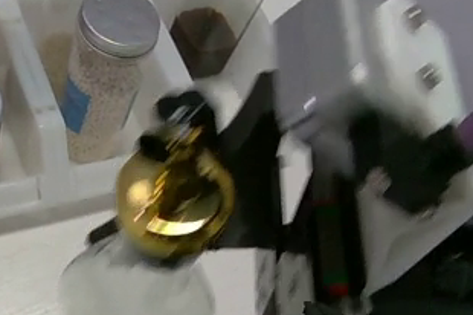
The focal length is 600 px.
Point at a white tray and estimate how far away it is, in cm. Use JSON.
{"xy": [45, 187], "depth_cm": 47.4}
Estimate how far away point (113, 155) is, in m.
0.55
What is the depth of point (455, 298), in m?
0.20
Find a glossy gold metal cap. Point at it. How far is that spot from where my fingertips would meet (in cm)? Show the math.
Where the fingertips would meet: at (131, 313), depth ≈ 14.9 cm
Glossy gold metal cap: at (176, 198), depth ≈ 17.4 cm
Ahead = object depth - fingertip depth = 17.4 - 14.9 = 2.5 cm
Right of the fingertips ≈ 1.2 cm
Down from the fingertips ≈ -3.0 cm
Straight-line distance = √(ahead² + right² + down²) = √(2.5² + 1.2² + (-3.0)²) = 4.1 cm
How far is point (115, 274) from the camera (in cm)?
22.5
